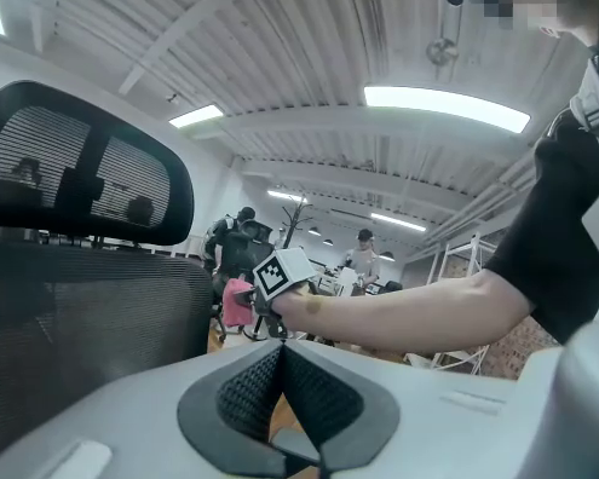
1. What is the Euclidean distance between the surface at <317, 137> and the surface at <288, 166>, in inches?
47.6
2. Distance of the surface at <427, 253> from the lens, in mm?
4171
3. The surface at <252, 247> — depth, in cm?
167.1
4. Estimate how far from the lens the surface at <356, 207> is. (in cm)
449.2
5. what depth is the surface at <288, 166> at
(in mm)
3810
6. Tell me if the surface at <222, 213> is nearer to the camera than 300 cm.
Nope
